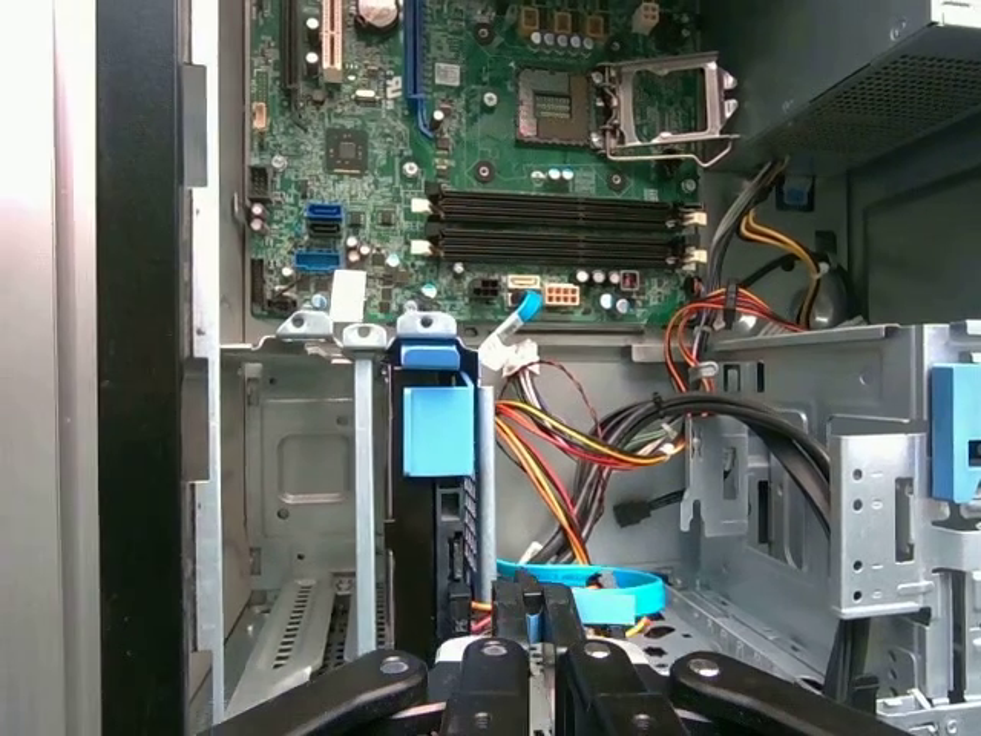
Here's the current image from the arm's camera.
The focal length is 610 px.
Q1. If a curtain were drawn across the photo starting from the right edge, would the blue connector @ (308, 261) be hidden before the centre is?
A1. No

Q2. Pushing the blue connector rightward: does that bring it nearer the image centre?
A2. Yes

